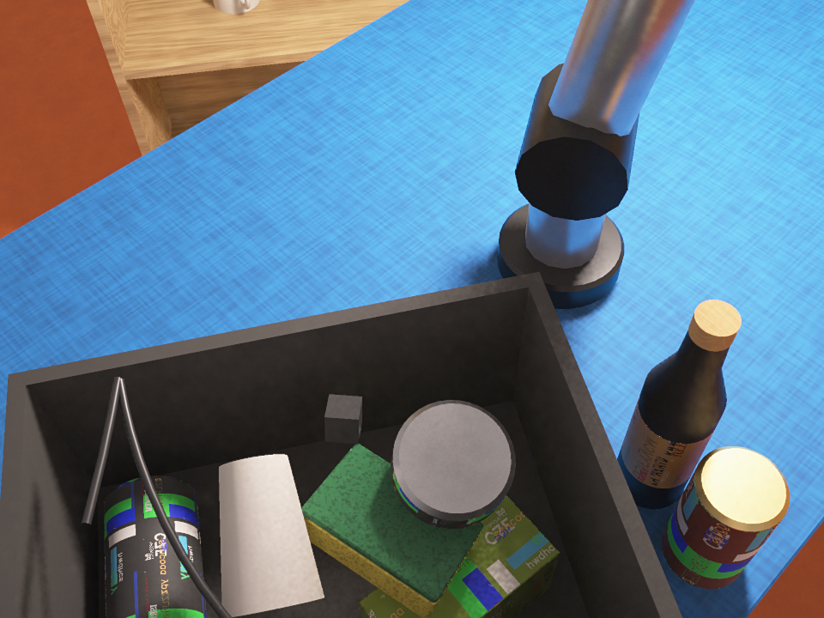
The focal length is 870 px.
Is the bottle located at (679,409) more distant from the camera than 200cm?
no
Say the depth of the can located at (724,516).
60.3cm
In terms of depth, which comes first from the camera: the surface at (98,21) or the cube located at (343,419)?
the cube located at (343,419)
